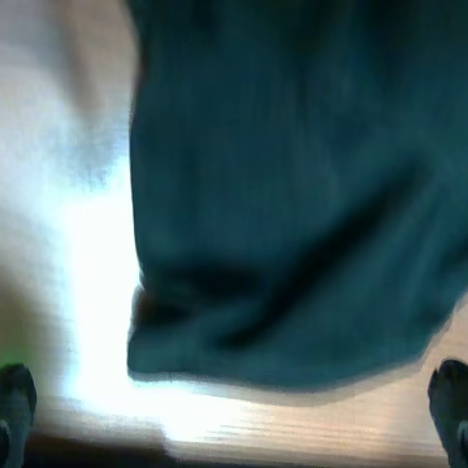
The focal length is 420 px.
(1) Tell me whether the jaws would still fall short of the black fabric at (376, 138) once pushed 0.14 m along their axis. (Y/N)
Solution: N
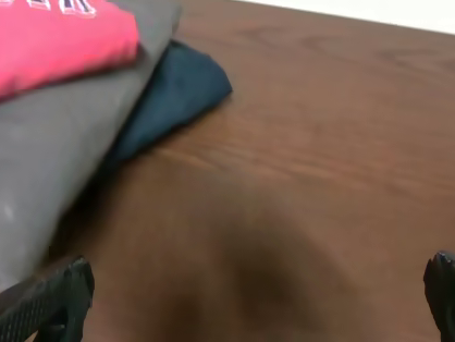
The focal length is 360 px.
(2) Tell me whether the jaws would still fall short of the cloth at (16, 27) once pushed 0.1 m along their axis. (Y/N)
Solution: Y
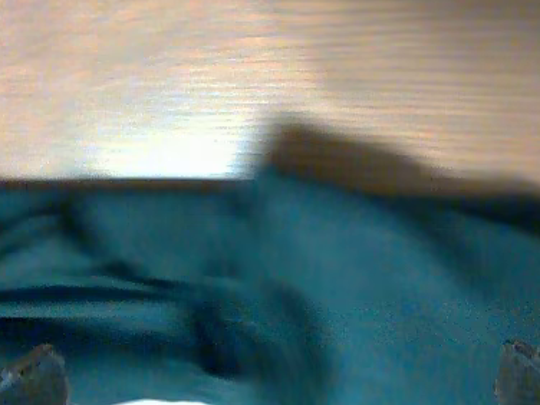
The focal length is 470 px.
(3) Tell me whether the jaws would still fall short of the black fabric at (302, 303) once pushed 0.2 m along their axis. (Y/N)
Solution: N
